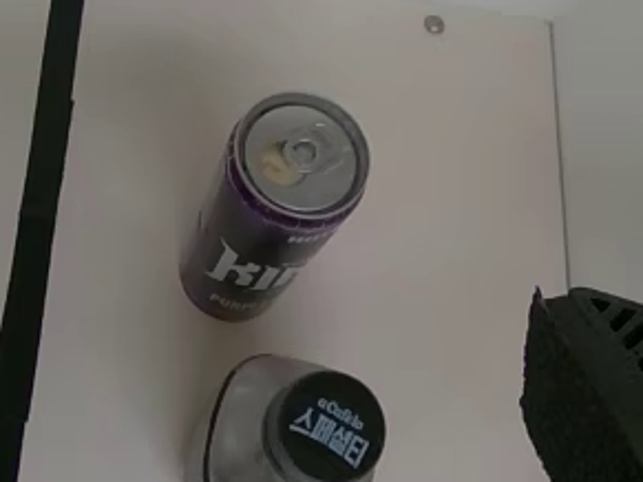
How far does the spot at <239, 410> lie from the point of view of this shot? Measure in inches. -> 12.7
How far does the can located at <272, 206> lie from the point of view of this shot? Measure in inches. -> 13.1
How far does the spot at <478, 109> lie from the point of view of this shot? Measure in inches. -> 22.0
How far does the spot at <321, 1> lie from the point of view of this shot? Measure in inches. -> 21.7
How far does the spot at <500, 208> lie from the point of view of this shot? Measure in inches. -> 21.1
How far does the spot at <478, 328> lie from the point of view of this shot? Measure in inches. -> 19.9
